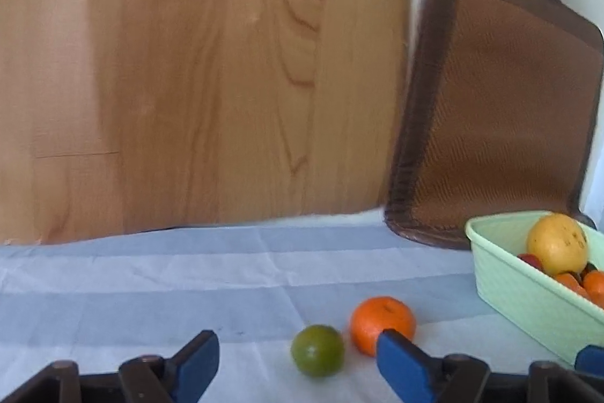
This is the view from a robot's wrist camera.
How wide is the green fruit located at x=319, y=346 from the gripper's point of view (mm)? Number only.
28
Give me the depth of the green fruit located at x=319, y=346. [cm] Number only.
19.9
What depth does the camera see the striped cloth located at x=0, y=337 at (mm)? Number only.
191
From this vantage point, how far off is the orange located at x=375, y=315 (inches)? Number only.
8.6
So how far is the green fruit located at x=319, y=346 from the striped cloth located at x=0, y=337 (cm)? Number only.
19.6
